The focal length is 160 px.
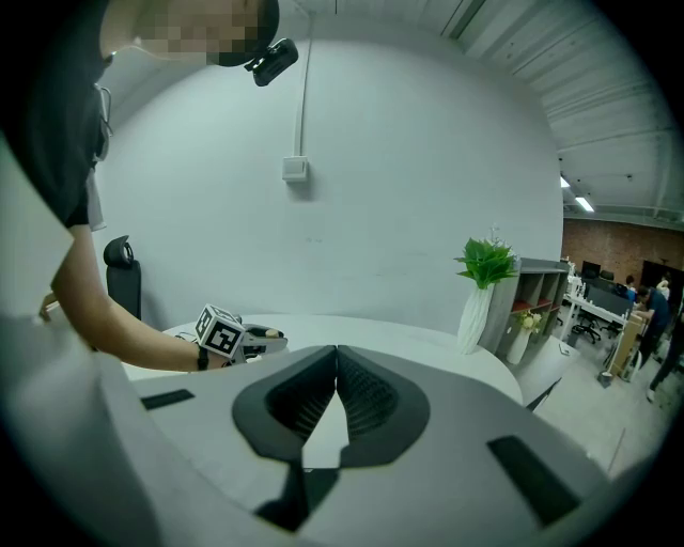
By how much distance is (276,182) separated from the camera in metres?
0.55

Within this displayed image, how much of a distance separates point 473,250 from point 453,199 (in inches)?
13.72

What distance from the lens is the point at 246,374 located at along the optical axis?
0.208ft

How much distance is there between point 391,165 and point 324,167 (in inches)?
10.24

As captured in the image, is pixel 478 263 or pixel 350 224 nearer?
pixel 478 263

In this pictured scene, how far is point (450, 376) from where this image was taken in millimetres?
62

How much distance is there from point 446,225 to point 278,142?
0.77m

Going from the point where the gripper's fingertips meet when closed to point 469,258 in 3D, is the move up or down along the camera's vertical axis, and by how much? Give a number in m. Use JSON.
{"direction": "up", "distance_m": 0.087}

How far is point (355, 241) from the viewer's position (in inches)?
24.01

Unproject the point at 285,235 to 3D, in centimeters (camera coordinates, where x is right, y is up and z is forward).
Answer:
(-21.7, 13.5, 59.6)

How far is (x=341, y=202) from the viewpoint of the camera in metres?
0.58

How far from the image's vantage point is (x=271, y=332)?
0.36 m

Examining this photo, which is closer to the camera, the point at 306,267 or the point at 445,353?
the point at 445,353

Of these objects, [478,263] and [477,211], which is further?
[477,211]

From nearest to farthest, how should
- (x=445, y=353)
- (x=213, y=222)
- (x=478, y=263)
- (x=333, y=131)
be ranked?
(x=478, y=263)
(x=445, y=353)
(x=333, y=131)
(x=213, y=222)

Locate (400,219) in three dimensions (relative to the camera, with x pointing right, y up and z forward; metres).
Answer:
(0.227, 0.200, 0.596)

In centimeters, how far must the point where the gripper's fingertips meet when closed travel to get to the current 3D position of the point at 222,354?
27.5

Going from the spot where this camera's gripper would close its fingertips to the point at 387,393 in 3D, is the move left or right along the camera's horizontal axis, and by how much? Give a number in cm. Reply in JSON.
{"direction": "right", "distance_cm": 2.7}

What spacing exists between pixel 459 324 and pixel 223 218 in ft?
3.99

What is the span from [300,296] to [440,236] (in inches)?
25.18

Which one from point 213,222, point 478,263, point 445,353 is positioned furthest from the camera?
point 213,222

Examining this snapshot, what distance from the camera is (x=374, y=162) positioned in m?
0.55

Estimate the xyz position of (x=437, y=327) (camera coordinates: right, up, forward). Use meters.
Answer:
(0.473, -0.282, 0.709)

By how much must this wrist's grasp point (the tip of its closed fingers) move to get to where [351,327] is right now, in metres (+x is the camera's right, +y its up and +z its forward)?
(0.040, -0.158, 0.471)

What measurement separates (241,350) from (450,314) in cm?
85.1

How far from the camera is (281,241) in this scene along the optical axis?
1.972 ft

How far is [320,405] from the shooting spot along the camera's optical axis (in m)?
0.08
